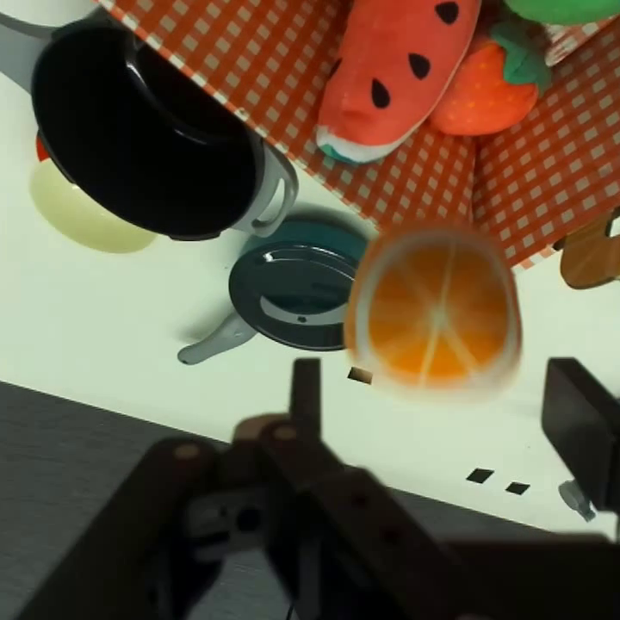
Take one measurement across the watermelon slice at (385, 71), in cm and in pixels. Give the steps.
Actual size ≈ 4.9 cm
Endpoints: (339, 57), (446, 91)
Size in the image = √((446 - 339)² + (91 - 57)²) = 112 px
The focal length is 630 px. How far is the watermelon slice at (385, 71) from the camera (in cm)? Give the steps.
Distance from the camera = focal length × actual size / size in the image = 630 × 4.9 / 112 = 27.6 cm
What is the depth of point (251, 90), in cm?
26.8
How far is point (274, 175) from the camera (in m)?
0.306
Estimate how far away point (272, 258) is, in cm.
41.4
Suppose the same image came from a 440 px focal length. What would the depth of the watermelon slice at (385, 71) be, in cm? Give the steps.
Distance from the camera = focal length × actual size / size in the image = 440 × 4.9 / 112 = 19.2 cm
